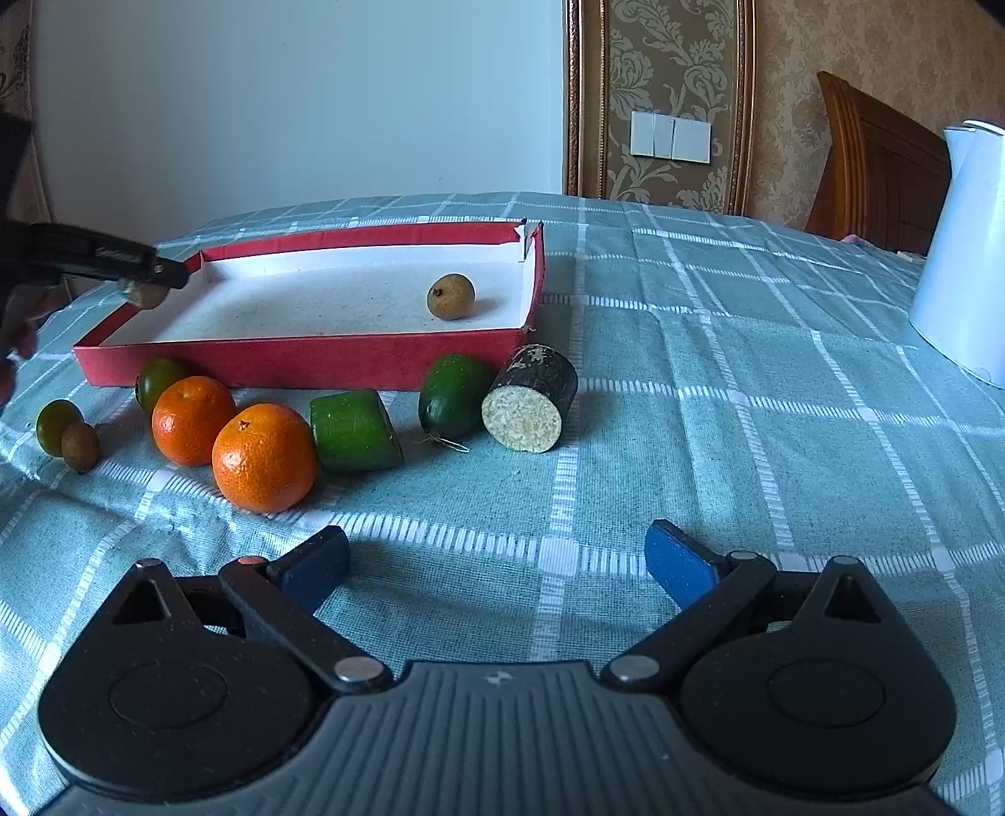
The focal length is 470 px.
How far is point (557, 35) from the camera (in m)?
0.68
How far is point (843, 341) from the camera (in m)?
0.28
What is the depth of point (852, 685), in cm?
4.2
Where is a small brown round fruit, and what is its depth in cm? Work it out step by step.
Position in the image: (451, 295)
Opposite edges: (427, 296), (475, 296)
Span in pixels = 475 − 427 = 48 px
Real span ≈ 3.0 cm
Depth = focal length × real span / span in pixels = 470 × 3.0 / 48 = 29.4 cm
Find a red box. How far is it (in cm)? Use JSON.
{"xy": [308, 310], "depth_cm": 31.5}
